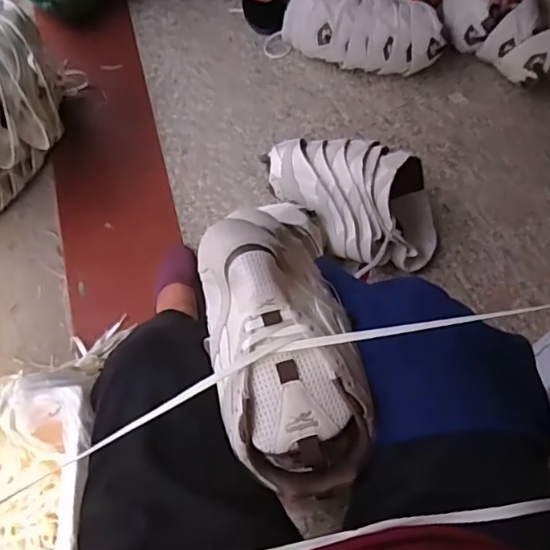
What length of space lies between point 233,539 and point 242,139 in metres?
0.867

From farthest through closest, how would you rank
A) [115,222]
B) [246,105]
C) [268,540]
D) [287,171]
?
[246,105] → [115,222] → [287,171] → [268,540]

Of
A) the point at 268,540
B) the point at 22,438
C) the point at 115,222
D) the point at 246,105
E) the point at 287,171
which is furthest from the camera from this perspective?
the point at 246,105

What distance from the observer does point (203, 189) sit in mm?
1085

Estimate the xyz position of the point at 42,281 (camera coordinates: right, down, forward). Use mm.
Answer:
(-417, 13, 1012)

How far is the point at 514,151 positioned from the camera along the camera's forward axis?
1095 mm

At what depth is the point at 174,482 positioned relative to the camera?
41.6cm

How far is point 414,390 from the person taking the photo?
0.453 metres

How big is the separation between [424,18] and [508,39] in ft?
0.579

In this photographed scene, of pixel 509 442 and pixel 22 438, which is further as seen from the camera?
pixel 22 438

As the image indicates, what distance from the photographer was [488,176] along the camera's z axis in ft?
3.535

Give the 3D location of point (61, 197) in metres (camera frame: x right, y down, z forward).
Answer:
(-0.406, -0.146, 1.085)

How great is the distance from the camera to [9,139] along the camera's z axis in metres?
0.936

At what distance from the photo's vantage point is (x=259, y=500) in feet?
1.431

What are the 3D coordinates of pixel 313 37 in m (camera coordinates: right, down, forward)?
(0.080, -0.485, 1.168)

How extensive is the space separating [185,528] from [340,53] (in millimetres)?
1019

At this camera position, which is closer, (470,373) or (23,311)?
(470,373)

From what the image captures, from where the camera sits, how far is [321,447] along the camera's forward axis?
0.440m

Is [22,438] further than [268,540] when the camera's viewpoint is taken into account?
Yes

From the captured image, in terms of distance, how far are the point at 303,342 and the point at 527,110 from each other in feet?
3.185

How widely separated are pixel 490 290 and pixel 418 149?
339 mm

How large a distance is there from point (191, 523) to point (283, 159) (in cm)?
66.9

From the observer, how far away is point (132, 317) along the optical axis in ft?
3.084
